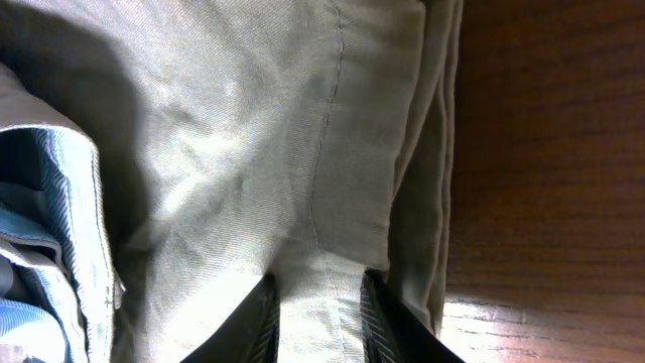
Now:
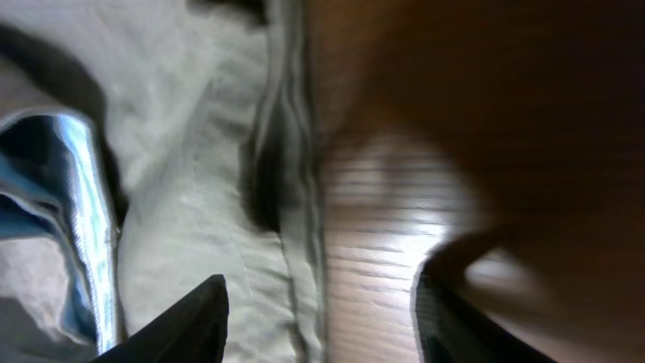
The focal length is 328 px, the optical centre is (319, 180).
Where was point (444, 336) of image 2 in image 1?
on the gripper
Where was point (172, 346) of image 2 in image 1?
on the gripper
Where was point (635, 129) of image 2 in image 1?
out of view
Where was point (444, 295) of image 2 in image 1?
on the gripper
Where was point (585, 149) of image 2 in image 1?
out of view
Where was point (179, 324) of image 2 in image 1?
on the gripper
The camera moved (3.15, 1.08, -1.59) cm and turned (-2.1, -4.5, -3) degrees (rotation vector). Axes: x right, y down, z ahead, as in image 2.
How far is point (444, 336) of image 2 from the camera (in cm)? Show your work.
Match in image 1: it moves with the camera, so can't triangulate
Depth: about 7.6 cm
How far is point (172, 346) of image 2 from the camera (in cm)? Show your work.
Match in image 1: it moves with the camera, so can't triangulate
Depth: about 6.0 cm
